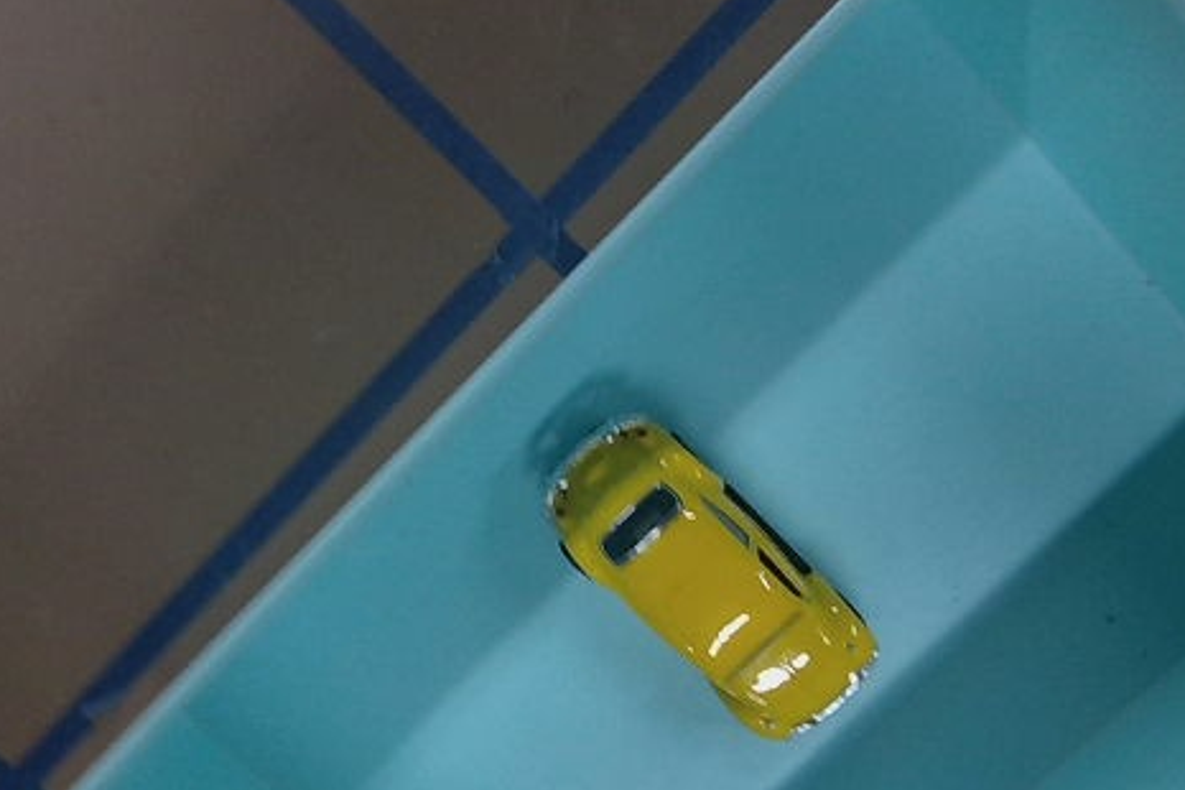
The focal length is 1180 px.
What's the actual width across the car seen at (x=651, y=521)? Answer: roughly 4 cm
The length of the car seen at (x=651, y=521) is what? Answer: roughly 11 cm
